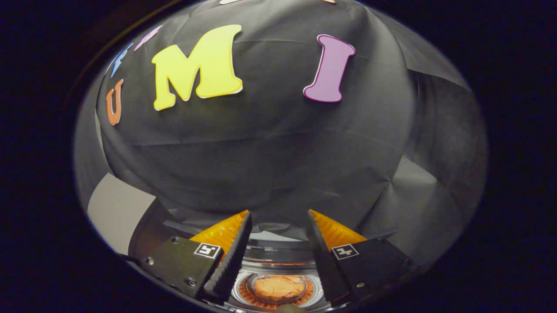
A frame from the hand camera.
Checking: how far is point (369, 174) from my camera right now? The scene depth at point (369, 174) is 50.4 centimetres.
Range to point (330, 116)? As far as I can tell, point (330, 116) is 42.3 centimetres from the camera.
I'm wondering how far point (318, 202) is from point (224, 120). The distance of point (224, 120) from point (318, 202) is about 59.6 centimetres.
